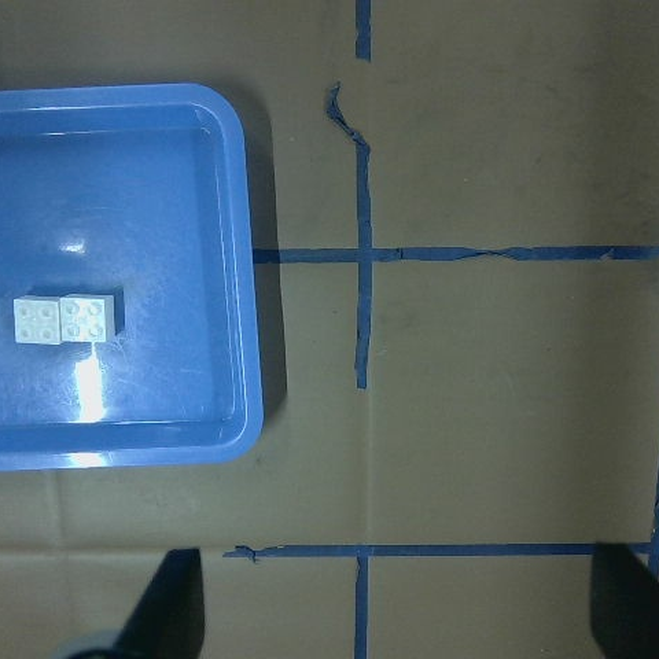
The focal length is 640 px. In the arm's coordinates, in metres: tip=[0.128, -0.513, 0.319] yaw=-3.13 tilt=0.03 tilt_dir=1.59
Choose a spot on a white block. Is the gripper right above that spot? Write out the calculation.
White block: at (36, 315)
Going straight down, the gripper lands at: (362, 344)
Error right in the picture ≈ -0.234 m
Error up in the picture ≈ 0.030 m
Picture right, in the arm's axes = (cos(yaw), sin(yaw)) = (cos(-3.13), sin(-3.13)) = (-1.000, -0.012)
Picture up, in the arm's axes = (-sin(yaw), cos(yaw)) = (0.012, -1.000)
Move = error right · picture right + error up · picture up = -0.234 · (-1.000, -0.012) + 0.030 · (0.012, -1.000) = (0.234, -0.027) m
Target = tip + move = (0.128, -0.513) + (0.234, -0.027) = (0.362, -0.540) m
Distance to move = √(0.234² + (-0.027)²) = 0.236 m
Lined up (within 0.02 m)? 0.236 ≥ 0.02, so no
